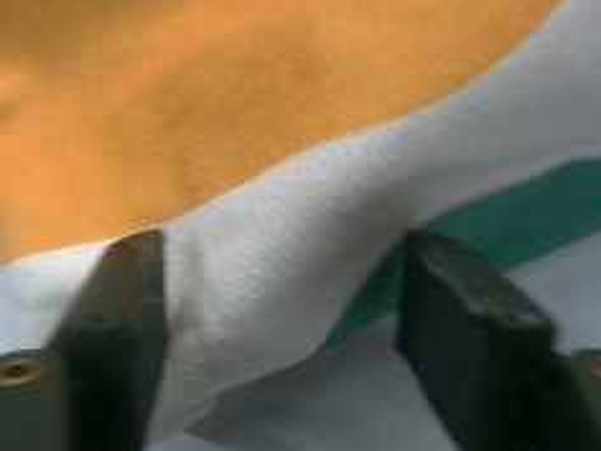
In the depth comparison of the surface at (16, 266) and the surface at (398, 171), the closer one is the surface at (398, 171).
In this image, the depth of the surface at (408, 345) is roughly 9.7cm.
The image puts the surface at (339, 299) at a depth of 10.6cm.
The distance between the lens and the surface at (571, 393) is 6.8cm.
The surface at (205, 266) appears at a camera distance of 9.6cm.
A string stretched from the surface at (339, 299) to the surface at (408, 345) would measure 1.6cm.
